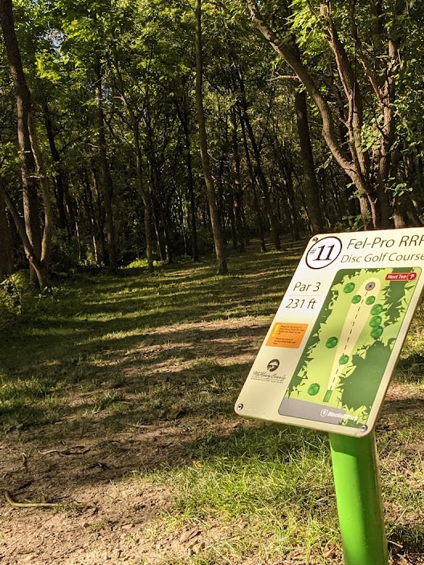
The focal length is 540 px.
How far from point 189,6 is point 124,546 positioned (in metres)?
17.1

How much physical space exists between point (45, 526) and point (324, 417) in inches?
97.1

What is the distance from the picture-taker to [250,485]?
11.0 ft

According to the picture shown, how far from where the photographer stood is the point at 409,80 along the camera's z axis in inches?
258

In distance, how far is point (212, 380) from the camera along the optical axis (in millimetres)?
5947

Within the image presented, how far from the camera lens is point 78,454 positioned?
4.47 metres

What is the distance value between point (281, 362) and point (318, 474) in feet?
5.95

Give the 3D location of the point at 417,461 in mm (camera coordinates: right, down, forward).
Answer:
(1342, 1169, 3457)

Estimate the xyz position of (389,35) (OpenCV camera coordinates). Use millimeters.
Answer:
(2115, -2935, 6620)

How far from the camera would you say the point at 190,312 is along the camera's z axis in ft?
36.2

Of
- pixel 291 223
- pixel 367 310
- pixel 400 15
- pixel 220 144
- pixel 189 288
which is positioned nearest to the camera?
pixel 367 310

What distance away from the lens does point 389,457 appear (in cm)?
354

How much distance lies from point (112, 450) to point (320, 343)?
3.11 metres

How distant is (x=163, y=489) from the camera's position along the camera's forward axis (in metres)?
3.57

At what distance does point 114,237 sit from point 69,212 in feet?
45.9

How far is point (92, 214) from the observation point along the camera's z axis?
99.8 ft

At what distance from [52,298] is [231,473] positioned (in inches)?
460

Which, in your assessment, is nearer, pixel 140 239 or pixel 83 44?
pixel 83 44

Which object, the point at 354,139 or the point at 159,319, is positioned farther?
the point at 159,319

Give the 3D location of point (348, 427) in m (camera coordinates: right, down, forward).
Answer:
(0.41, 0.44, 1.61)

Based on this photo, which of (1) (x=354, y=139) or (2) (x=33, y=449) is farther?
(1) (x=354, y=139)

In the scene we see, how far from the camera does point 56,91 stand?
20.5 metres

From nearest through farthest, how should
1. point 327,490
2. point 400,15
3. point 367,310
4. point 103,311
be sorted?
point 367,310 → point 327,490 → point 400,15 → point 103,311
